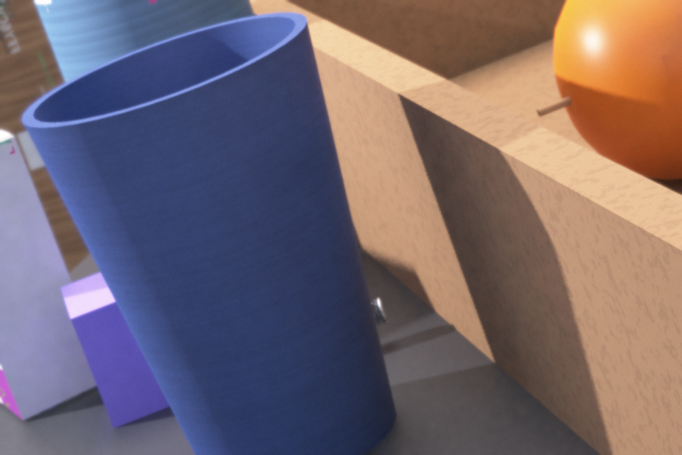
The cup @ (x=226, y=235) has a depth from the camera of 48.9 cm.
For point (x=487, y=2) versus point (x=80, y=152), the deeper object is point (x=487, y=2).
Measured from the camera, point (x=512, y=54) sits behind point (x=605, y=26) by 24.7 cm.
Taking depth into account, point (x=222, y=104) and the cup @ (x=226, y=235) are 3.2 cm apart.
